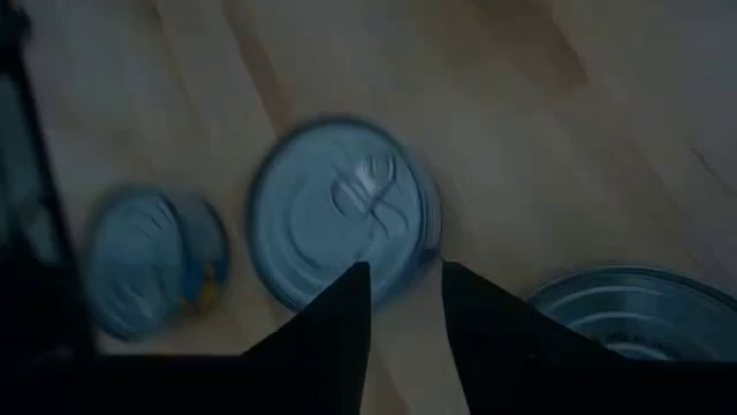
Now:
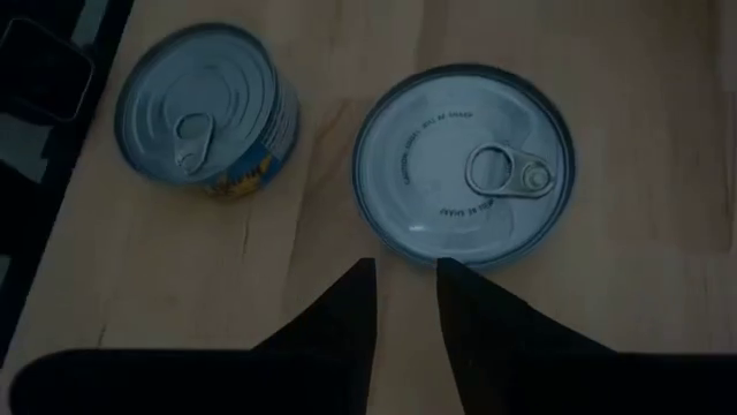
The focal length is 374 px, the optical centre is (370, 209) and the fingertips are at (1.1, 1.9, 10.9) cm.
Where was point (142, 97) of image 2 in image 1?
[97, 282]
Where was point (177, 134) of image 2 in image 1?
[135, 293]
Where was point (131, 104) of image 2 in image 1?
[93, 293]
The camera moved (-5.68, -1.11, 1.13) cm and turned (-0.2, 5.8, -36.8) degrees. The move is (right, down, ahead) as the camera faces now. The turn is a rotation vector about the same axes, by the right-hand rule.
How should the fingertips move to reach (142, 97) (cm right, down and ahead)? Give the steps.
Same point in image 1: (97, 282)
Lens distortion: small
Corrected for the turn = (97, 282) rotated by (0.2, -5.8, 36.8) degrees = (48, 81)
Shift in x = 48 − 142 = -94 px
Pixels from centre = 48 − 370 = -322 px
Depth = (focal length × move right − pixels from centre × move ahead) / shift = (374 × (-5.68) − (-322) × 1.13) / (-94) = (-2124.32 − (-363.86)) / (-94) = -1760.46 / (-94) = 18.7 cm
Right of the camera ≈ -11.6 cm
Down from the camera ≈ -5.7 cm
From the fingertips = (right, down, depth) − fingertips = (-11.6, -5.7, 18.7) − (1.1, 1.9, 10.9) = (-12.7, -7.6, 7.8) cm
If I closed now, would that point be between the fingertips? no
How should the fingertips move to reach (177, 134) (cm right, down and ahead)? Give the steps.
Same point in image 1: (135, 293)
Lens distortion: small
Corrected for the turn = (135, 293) rotated by (0.2, -5.8, 36.8) degrees = (77, 116)
Shift in x = 77 − 177 = -100 px
Pixels from centre = 77 − 370 = -293 px
Depth = (focal length × move right − pixels from centre × move ahead) / shift = (374 × (-5.68) − (-293) × 1.13) / (-100) = (-2124.32 − (-331.09)) / (-100) = -1793.23 / (-100) = 17.9 cm
Right of the camera = (x − centre x) × depth / focal length = (177 − 370) × 17.9 / 374 = -9.2 cm
Down from the camera = (y − centre y) × depth / focal length = (134 − 209) × 17.9 / 374 = -3.6 cm
From the fingertips = (right, down, depth) − fingertips = (-9.2, -3.6, 17.9) − (1.1, 1.9, 10.9) = (-10.3, -5.5, 7.0) cm
If I closed now, would that point be between the fingertips? no
